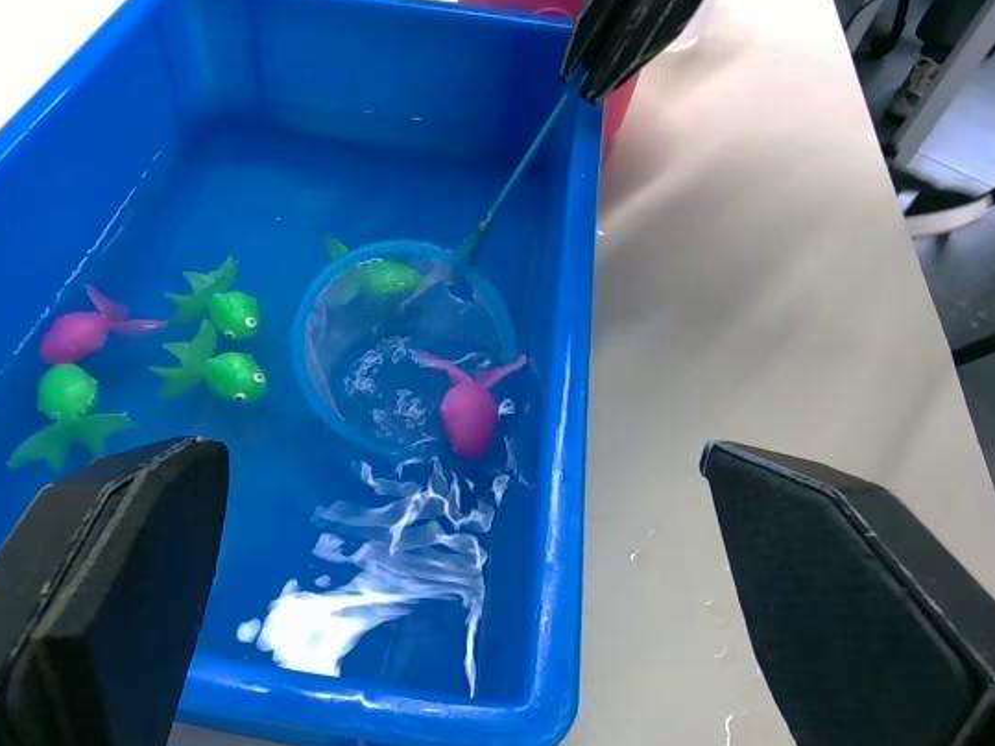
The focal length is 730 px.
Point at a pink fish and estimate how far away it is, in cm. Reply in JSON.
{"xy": [76, 335], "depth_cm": 23.9}
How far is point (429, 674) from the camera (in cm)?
19.9
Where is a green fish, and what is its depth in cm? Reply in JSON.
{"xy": [69, 394], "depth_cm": 22.3}
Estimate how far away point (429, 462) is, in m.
0.232
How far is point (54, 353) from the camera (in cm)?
23.8
